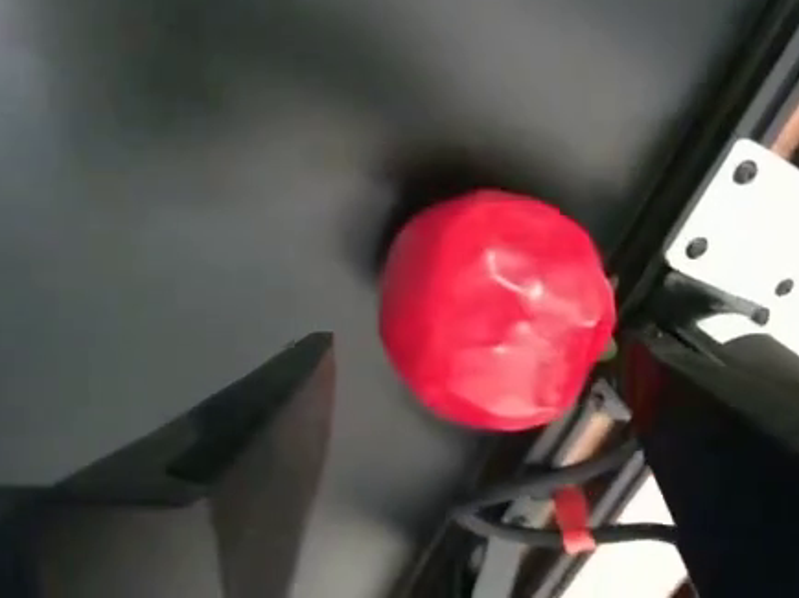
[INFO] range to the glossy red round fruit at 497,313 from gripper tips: 4.9 cm
